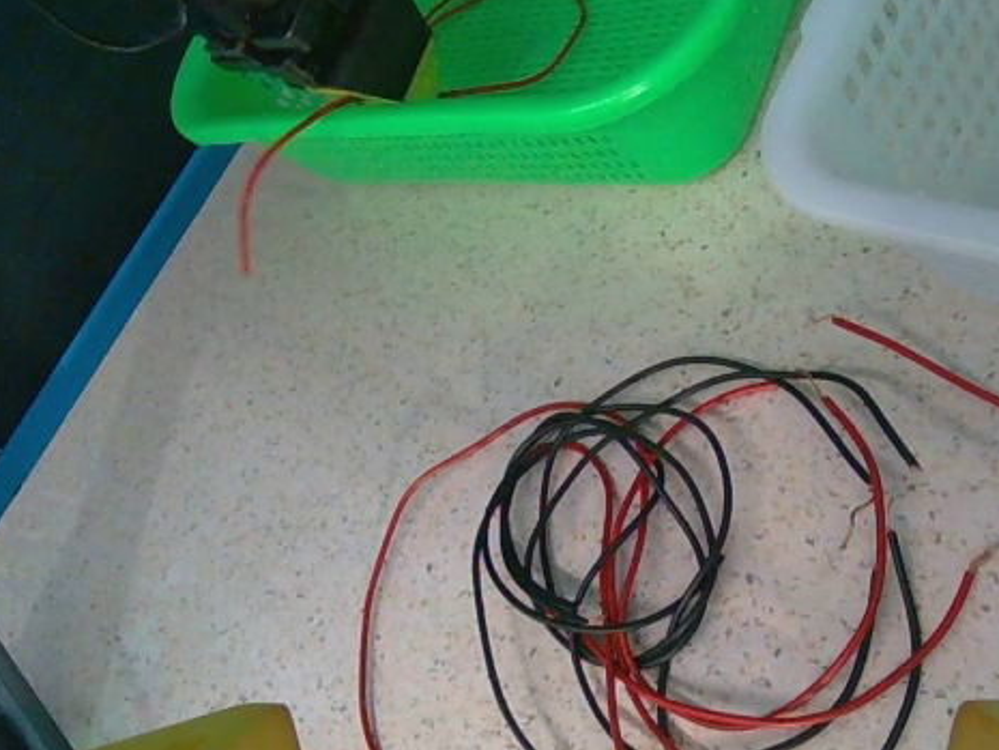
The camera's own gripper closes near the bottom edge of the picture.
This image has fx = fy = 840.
Q1. Robot self-check: advance 100 millimetres in gripper direction; still short of the white basket located at x=952, y=119? Write 1 for yes and 0 for no.
A1. 1

Q2. how far is the white basket located at x=952, y=119 off the gripper centerline, left or right?
A2. Right 121 millimetres.

Q3. Compute the distance along the gripper's forward axis from the finger tips to the green basket located at x=632, y=93.
A3. 260 millimetres.

Q4. what in-plane offset gets the end effector aligned with the green basket located at x=632, y=93 in the wrist cam view
A4. Right 6 millimetres and up 48 millimetres.

Q5. From the gripper's perspective, how far above or below its aim is the white basket located at x=952, y=119?
A5. Up 41 millimetres.

